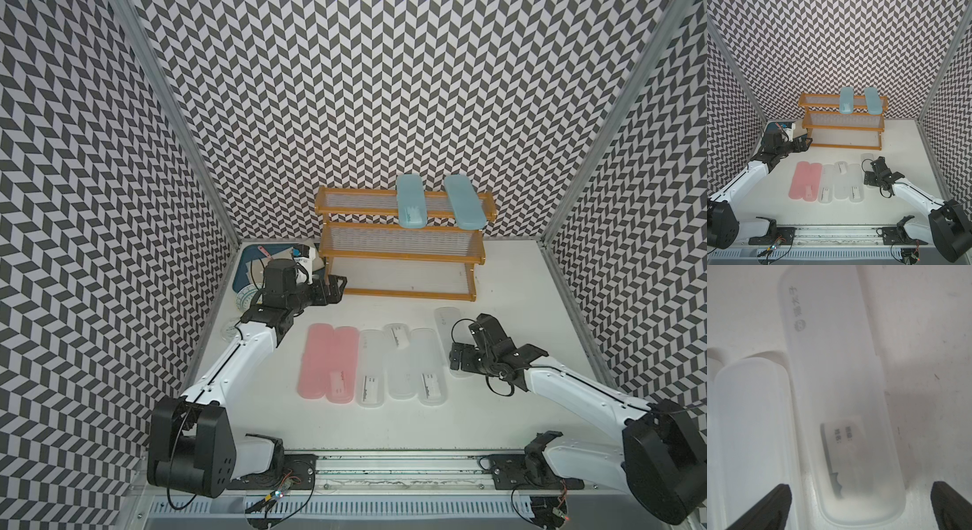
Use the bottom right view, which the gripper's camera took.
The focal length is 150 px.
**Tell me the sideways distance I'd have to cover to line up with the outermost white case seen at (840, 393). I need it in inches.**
0.4 inches to the left.

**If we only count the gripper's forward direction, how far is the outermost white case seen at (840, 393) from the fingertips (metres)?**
0.059 metres.

